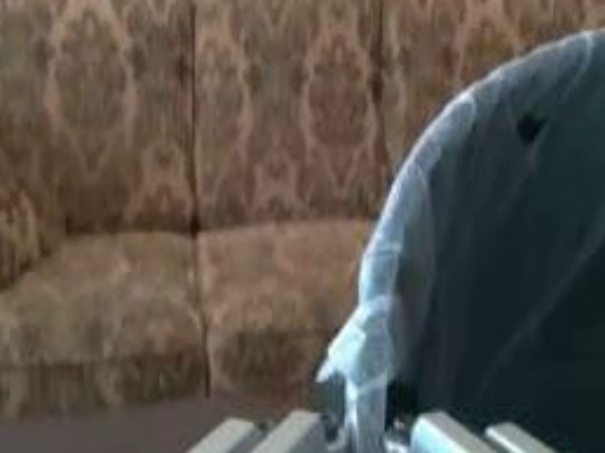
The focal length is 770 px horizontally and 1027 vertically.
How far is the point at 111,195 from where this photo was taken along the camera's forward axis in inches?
79.28

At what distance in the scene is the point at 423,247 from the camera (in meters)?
0.228

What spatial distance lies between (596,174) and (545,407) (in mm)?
68

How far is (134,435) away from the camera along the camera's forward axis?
1080 millimetres

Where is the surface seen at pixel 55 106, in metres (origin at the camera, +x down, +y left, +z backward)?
(-0.236, 0.646, -1.983)

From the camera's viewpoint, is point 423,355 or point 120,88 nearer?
point 423,355

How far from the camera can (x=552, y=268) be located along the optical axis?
0.872 ft

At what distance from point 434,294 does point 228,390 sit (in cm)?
131.2

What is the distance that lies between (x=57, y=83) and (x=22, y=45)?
4.48 inches

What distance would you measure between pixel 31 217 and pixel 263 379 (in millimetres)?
668

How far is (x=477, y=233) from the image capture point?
25.1cm

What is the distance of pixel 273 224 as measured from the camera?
2.080 m

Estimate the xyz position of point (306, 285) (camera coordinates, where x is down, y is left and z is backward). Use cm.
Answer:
(9.0, -0.5, -163.1)

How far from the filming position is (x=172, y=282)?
67.22 inches

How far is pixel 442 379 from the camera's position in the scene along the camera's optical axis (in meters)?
0.249

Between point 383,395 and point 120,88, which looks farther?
point 120,88

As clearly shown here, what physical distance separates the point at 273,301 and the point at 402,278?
137.4 cm

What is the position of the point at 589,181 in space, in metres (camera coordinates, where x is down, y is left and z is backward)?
(-0.012, -0.097, -0.257)

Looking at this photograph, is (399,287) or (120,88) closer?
(399,287)

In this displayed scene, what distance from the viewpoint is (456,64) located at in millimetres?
2142

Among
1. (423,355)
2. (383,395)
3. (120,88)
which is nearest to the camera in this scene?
(383,395)

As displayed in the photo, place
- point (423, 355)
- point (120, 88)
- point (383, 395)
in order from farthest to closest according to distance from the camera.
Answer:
point (120, 88)
point (423, 355)
point (383, 395)

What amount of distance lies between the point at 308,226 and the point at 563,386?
5.758ft
